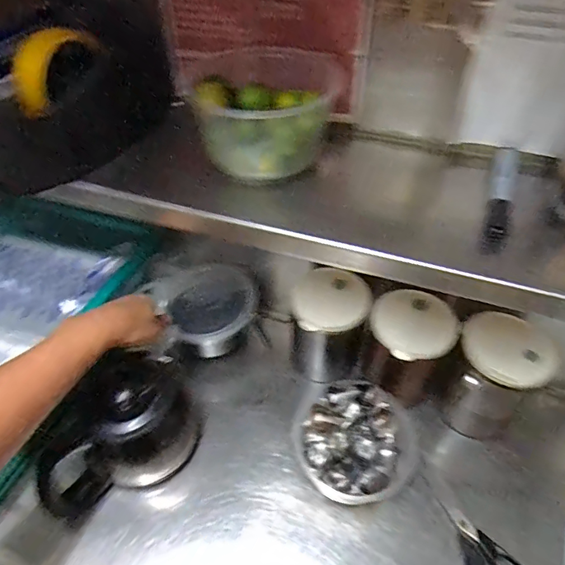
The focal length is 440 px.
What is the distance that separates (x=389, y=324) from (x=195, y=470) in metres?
0.312

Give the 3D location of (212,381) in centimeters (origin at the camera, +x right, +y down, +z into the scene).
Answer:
(-10.3, 14.7, 65.3)

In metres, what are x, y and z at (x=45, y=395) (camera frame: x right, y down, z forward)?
(-0.202, 0.096, 0.375)

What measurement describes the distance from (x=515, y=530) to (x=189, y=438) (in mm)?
398

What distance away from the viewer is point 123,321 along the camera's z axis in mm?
447

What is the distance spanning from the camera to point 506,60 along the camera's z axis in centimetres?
37.1

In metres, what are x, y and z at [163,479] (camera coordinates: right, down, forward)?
(-0.149, 0.247, 0.553)

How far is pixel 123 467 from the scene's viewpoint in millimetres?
534

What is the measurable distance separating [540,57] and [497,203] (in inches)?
4.86

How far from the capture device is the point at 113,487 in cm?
53.1

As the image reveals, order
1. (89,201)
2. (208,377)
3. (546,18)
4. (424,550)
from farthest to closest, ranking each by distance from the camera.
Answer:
(208,377)
(424,550)
(89,201)
(546,18)

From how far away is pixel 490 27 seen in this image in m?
0.359

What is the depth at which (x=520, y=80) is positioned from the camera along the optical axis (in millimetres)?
379

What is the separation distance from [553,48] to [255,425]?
529mm

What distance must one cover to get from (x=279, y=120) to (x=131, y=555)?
0.488 m

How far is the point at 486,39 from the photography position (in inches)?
14.41

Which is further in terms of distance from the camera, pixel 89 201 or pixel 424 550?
pixel 424 550

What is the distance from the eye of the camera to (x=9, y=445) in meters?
0.348

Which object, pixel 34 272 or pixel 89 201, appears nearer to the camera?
pixel 89 201

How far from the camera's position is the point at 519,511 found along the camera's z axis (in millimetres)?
512

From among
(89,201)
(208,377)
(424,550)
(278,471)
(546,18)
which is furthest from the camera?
(208,377)

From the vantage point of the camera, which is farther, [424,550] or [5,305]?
[5,305]

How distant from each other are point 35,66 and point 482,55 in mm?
383
